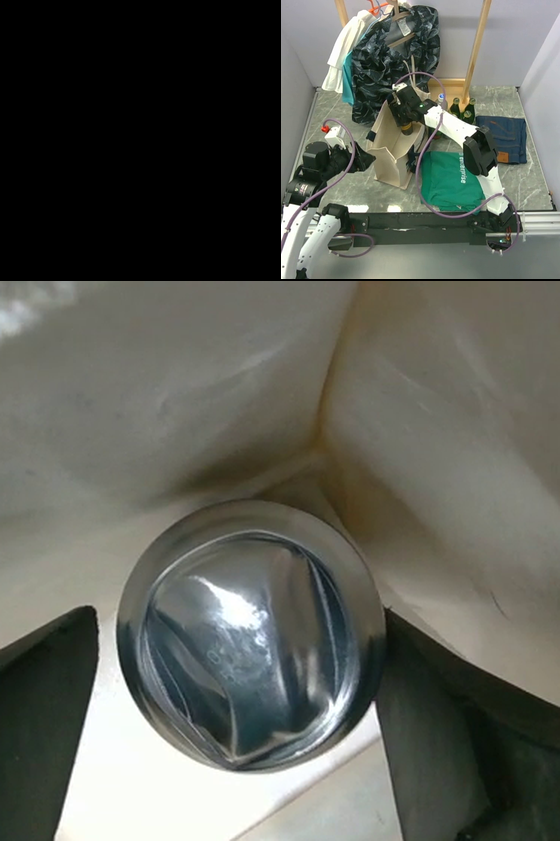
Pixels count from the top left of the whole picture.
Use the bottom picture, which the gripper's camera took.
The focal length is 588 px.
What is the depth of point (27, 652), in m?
0.108
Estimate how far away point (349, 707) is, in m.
0.116
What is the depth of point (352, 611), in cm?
11.5
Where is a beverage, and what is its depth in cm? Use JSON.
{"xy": [251, 635], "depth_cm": 11.3}
